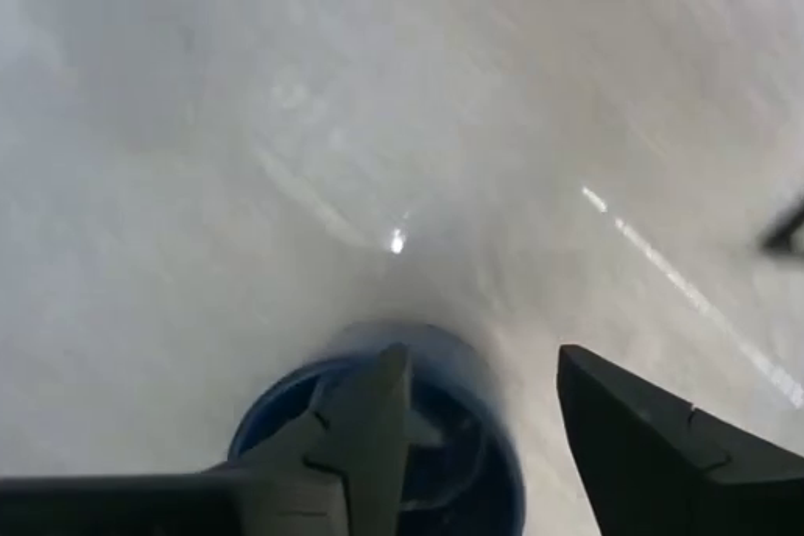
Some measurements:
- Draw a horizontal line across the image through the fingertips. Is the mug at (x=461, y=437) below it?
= yes
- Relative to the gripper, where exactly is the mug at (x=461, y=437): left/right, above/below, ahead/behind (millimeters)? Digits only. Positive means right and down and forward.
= [-5, 92, 95]
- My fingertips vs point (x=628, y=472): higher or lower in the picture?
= higher
